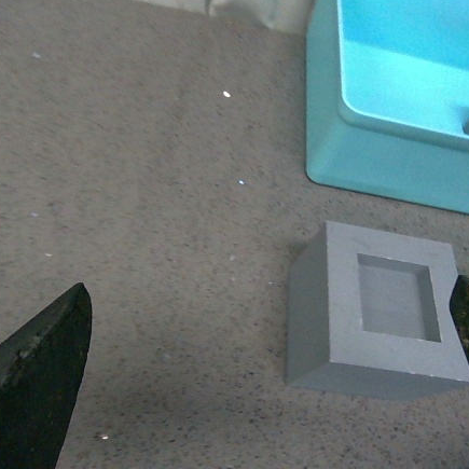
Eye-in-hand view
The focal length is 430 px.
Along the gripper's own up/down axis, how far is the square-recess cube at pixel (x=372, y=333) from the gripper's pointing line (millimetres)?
About 113 millimetres down.
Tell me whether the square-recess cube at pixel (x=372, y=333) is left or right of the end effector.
It's right for the square-recess cube at pixel (x=372, y=333).
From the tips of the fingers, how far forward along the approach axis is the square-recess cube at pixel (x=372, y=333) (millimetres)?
I'd say 99 millimetres.
